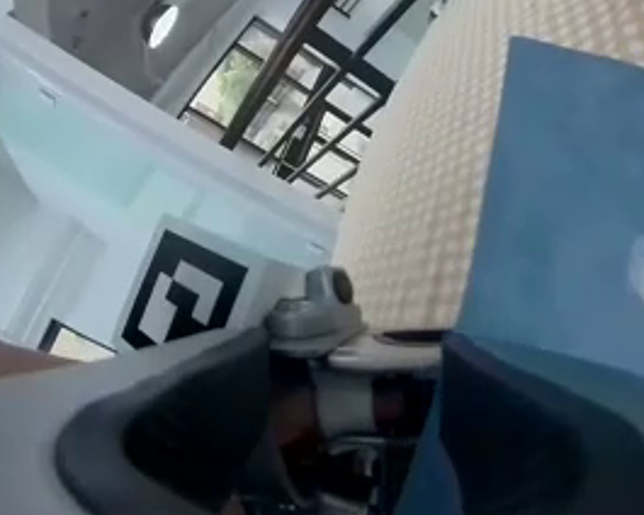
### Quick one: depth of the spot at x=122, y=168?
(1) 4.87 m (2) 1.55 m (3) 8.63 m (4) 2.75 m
(2)

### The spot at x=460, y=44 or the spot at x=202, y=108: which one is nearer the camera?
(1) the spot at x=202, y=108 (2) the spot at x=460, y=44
(2)

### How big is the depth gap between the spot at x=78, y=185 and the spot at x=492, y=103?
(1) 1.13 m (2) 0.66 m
(1)

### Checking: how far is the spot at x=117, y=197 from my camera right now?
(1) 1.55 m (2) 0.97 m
(1)

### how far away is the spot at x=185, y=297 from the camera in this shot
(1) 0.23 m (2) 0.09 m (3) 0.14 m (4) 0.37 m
(3)

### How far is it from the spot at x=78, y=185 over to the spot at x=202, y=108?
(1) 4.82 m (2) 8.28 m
(1)

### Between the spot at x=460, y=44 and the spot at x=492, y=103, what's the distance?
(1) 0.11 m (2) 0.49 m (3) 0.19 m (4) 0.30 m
(3)

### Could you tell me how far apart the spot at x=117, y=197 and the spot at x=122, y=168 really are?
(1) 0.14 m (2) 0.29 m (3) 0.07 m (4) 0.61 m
(1)

